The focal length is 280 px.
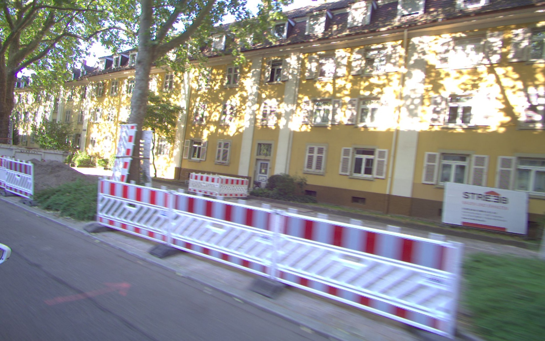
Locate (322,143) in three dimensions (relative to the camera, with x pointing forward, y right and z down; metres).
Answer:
(17.74, 3.08, -2.12)

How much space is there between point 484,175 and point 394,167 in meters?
4.00

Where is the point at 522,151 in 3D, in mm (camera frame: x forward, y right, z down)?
(12749, 11304, -1175)

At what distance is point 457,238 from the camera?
1076 centimetres

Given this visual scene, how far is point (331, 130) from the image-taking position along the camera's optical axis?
17.5 metres

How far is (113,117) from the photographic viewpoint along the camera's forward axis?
30.2m

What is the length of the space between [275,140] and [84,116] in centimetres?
2704

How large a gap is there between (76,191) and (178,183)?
1224 cm

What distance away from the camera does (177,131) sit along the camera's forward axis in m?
24.7

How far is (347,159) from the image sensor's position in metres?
16.8

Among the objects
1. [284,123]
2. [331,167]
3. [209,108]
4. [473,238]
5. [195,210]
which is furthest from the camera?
[209,108]

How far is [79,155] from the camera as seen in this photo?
2960 centimetres

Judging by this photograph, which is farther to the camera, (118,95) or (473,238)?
(118,95)

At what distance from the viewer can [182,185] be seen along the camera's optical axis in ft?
62.8

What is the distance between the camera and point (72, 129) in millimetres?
35806

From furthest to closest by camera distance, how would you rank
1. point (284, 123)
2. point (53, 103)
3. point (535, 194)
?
point (53, 103)
point (284, 123)
point (535, 194)

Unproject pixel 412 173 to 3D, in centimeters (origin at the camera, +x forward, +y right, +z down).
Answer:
(1491, 741, -26)

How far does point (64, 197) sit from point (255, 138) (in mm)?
13851

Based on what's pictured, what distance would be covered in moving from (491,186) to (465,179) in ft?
3.46

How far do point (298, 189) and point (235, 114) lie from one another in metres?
8.70

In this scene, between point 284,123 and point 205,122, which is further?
point 205,122

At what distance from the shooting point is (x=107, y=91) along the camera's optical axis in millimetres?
31230

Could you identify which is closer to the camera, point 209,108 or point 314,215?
point 314,215
